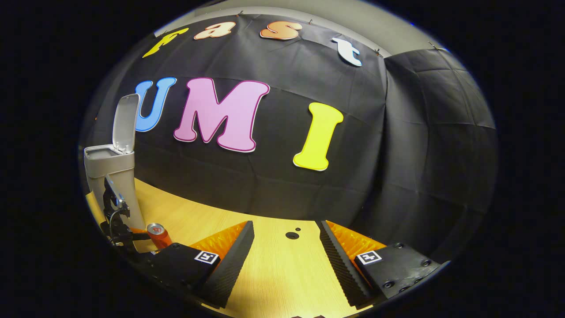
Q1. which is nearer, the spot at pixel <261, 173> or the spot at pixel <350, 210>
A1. the spot at pixel <261, 173>

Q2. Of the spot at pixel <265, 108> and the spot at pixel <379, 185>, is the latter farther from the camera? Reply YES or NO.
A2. YES

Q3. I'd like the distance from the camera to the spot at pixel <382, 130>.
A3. 0.587m

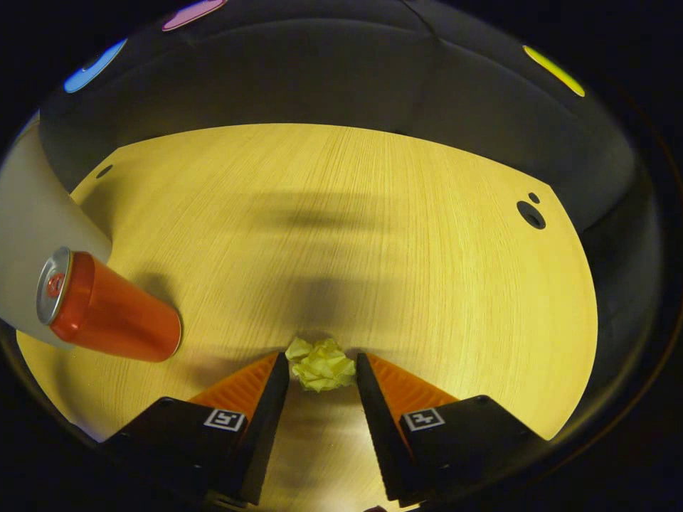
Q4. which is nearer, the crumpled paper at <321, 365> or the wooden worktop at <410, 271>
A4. the crumpled paper

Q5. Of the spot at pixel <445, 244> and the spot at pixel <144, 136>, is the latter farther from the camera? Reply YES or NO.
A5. YES

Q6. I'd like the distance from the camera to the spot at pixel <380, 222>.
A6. 0.216m

